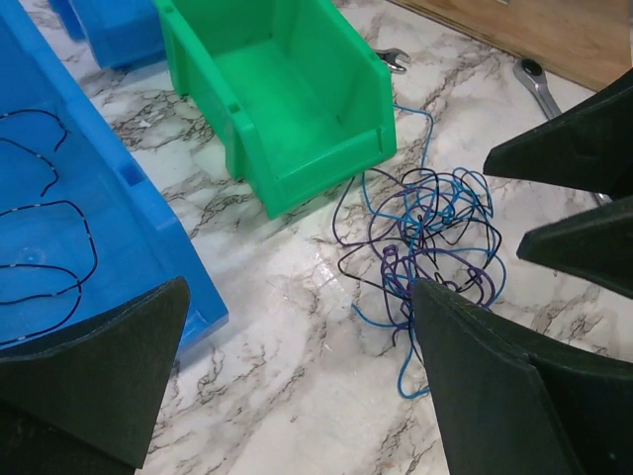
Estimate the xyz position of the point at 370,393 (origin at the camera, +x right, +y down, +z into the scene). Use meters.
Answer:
(0.035, 0.104, 0.267)

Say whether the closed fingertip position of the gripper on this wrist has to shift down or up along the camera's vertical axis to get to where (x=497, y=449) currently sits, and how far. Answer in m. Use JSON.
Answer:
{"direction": "down", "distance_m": 0.027}

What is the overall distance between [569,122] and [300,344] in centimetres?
21.0

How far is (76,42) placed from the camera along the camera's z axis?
32.3 centimetres

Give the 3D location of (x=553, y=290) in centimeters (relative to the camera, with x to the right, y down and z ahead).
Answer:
(20.2, 4.2, 33.1)

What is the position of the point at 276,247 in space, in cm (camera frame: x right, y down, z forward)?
(-3.2, 0.4, 29.2)

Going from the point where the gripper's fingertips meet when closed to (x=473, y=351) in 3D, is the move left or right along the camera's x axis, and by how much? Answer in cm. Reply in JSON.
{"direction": "right", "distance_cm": 4.5}

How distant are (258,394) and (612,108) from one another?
26.0 centimetres

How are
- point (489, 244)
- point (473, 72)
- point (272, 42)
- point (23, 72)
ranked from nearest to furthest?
point (23, 72), point (489, 244), point (272, 42), point (473, 72)

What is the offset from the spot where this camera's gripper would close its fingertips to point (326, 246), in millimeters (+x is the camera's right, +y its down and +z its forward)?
(12, -15, 152)

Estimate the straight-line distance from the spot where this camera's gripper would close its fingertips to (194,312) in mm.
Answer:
85

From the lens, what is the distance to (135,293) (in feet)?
0.835

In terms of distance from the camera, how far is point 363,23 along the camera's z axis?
40.8cm

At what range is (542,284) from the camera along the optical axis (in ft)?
1.086

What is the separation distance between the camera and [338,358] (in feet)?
0.889

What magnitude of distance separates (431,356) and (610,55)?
524 millimetres

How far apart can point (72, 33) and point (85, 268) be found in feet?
0.674

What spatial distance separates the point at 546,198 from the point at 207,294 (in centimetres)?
33.3

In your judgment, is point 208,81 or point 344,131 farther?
point 344,131

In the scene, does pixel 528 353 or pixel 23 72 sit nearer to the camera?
pixel 528 353

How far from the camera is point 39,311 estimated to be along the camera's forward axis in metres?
0.239

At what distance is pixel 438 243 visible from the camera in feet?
1.063

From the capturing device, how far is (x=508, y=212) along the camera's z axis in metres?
0.353

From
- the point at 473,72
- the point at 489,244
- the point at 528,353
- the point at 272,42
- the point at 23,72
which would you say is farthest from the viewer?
the point at 473,72

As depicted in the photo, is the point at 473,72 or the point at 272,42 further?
the point at 473,72

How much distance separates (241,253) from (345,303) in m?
0.085

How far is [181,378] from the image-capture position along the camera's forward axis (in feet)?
0.804
